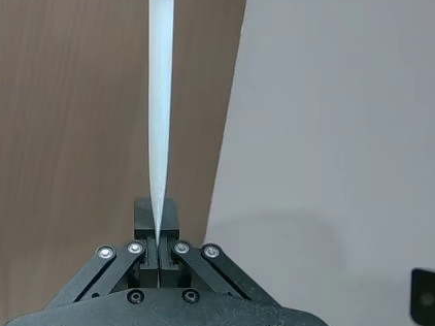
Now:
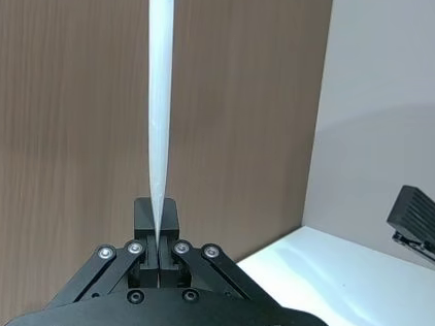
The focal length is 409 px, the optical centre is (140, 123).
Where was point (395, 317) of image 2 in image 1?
out of view
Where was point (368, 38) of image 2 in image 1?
[247, 149]
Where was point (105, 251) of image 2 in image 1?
on the gripper
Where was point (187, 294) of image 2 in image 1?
on the gripper
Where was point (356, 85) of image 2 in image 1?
[236, 188]
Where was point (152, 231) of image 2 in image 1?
on the gripper
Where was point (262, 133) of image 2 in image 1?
hidden
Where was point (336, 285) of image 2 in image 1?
out of view
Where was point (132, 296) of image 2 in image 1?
on the gripper
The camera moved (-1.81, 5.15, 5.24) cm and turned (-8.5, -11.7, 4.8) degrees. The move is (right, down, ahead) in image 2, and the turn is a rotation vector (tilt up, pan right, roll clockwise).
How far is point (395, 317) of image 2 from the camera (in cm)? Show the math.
Same point in image 1: out of view, so can't triangulate
Depth by eye ≈ 49.5 cm
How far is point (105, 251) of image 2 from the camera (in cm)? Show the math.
Same point in image 1: it moves with the camera, so can't triangulate
Depth by eye ≈ 13.9 cm
